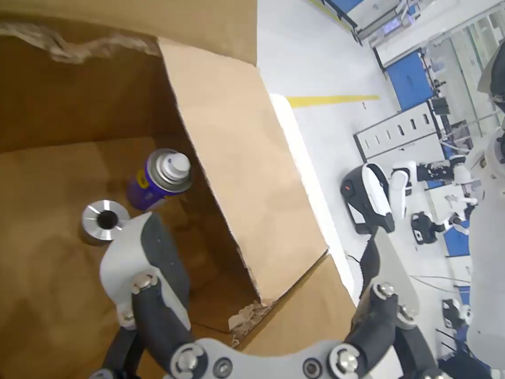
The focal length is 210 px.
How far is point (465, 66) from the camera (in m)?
4.717
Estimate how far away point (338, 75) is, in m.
2.989
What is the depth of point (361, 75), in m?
3.899
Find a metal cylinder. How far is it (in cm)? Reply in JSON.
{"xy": [100, 223], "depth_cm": 19.4}
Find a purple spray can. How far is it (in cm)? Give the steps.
Position in the image: (156, 182)
Endpoints: (147, 158), (167, 197)
Apparent size = sqrt((167 - 147)**2 + (197 - 158)**2) = 44 px
True size ~ 4.0 cm
Distance from the camera = focal length * true size / apparent size = 210 * 4.0 / 44 = 19.1 cm
